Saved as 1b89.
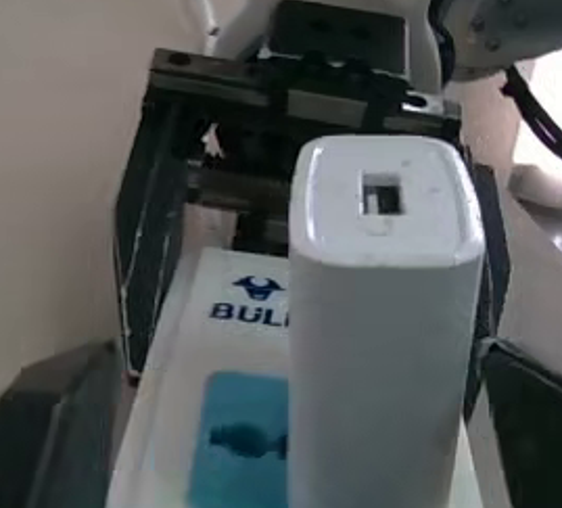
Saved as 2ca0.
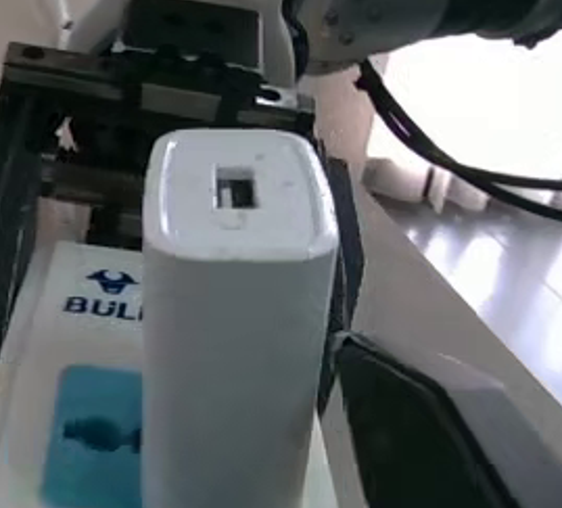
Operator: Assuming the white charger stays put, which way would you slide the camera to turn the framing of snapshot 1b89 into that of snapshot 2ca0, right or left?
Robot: right
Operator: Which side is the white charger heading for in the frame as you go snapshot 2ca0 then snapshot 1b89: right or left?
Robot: right
